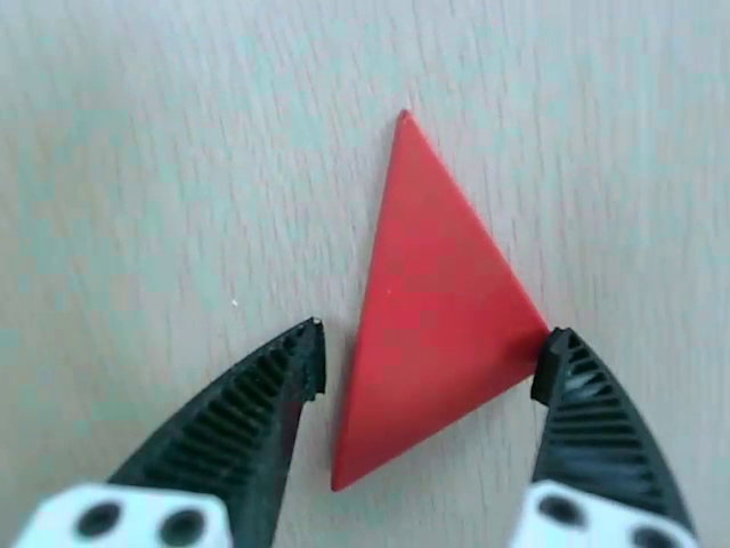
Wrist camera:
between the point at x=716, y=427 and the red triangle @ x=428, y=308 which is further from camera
the point at x=716, y=427
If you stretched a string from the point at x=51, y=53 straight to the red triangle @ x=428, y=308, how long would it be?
9.9 centimeters
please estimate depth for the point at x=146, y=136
11.5 centimeters
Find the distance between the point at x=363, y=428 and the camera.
13.0 centimeters
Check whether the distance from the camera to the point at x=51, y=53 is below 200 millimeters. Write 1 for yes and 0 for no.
1
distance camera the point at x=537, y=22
11.3 centimeters
